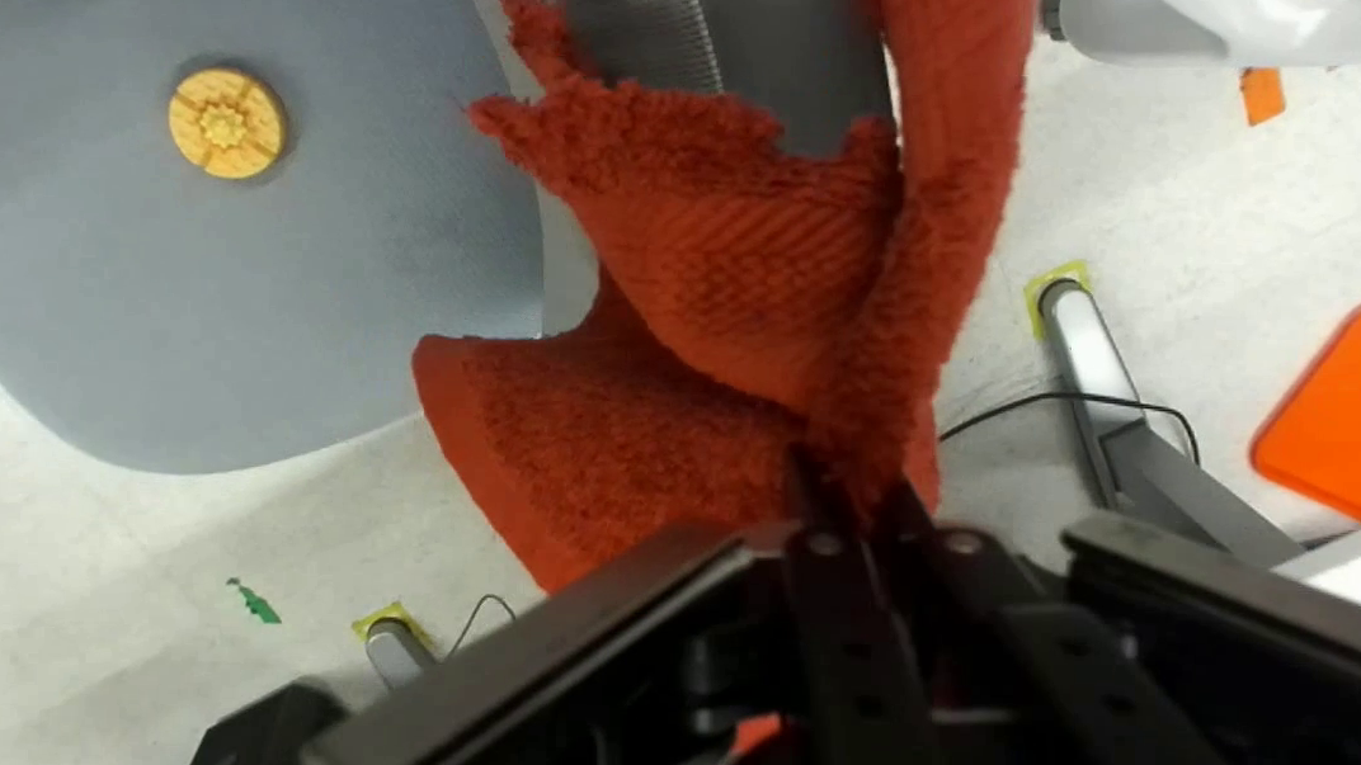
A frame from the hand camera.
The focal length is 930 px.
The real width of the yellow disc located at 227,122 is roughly 0.08m.
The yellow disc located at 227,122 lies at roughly 0.64m from the camera.
